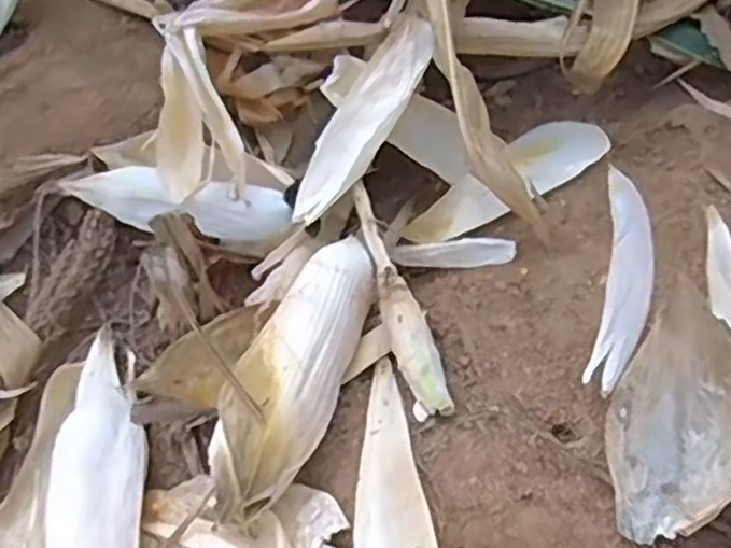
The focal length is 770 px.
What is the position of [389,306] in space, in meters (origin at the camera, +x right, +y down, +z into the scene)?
(0.019, 0.026, 0.633)

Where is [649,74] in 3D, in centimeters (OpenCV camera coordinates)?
(30.3, -21.2, 80.8)

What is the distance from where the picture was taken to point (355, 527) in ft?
1.805

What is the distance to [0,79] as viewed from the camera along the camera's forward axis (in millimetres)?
830

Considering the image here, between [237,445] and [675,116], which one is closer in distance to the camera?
[237,445]

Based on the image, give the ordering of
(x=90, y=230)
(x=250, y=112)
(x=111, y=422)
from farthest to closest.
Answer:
(x=250, y=112)
(x=90, y=230)
(x=111, y=422)

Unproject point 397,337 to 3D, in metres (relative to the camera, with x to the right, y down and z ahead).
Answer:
(0.026, 0.051, 0.622)

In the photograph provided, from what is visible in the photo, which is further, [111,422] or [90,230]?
[90,230]

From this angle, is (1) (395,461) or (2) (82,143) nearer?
(1) (395,461)

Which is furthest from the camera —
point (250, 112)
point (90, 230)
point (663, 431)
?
point (250, 112)

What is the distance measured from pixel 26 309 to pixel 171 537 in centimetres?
26.1

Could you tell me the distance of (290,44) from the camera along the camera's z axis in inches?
31.30

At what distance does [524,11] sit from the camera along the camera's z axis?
0.817 meters

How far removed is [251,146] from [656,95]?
42.7 cm

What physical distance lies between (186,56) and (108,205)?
0.164 meters

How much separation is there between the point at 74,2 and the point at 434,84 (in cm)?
48.2

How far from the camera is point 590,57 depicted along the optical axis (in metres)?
0.675

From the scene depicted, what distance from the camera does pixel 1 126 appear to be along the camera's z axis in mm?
807

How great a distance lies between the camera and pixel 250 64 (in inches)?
32.89

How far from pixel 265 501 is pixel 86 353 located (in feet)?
0.774

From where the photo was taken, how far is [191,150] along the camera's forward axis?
2.418 feet

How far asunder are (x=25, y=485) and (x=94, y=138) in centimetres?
36.2

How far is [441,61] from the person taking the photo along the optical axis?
698 mm
